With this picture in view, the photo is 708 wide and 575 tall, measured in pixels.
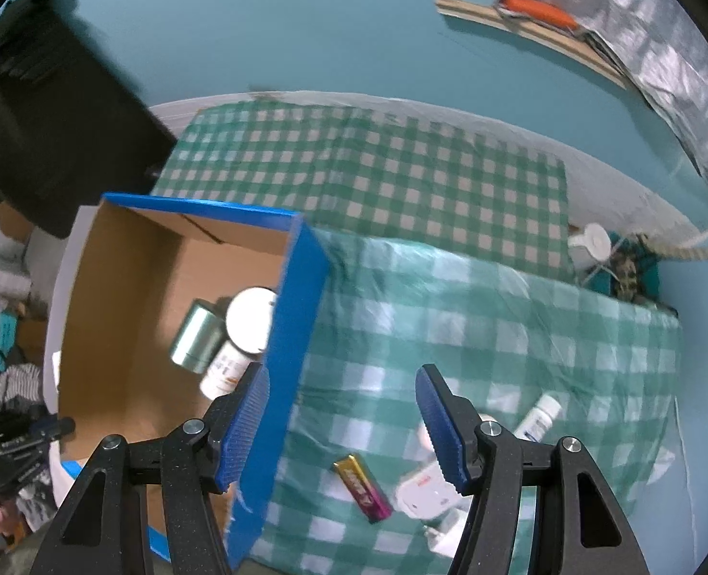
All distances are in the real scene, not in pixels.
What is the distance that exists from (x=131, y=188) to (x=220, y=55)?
2.129ft

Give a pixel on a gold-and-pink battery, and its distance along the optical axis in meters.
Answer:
[363, 486], 0.229 meters

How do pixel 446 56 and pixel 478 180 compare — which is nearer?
pixel 446 56

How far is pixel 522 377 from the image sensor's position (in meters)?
0.244

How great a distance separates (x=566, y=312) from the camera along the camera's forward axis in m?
0.249

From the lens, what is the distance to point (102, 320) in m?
0.233

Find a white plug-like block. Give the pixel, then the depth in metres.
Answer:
(423, 496), 0.212 metres

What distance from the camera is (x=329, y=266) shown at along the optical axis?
0.921ft

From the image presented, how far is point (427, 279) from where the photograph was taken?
270mm

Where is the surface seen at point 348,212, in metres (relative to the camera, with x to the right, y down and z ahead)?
(-0.011, -0.166, 0.644)

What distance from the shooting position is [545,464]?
0.204 feet

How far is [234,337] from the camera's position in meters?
0.246

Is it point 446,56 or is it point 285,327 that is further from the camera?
point 446,56

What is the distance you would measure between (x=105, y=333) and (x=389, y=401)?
0.310 meters

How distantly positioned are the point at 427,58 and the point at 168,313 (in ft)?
2.232

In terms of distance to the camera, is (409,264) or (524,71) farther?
(524,71)

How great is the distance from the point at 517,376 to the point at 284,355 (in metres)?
0.215

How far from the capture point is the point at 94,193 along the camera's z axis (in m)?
0.707

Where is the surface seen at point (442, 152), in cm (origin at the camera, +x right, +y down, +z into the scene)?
(22.1, -33.6, 66.2)
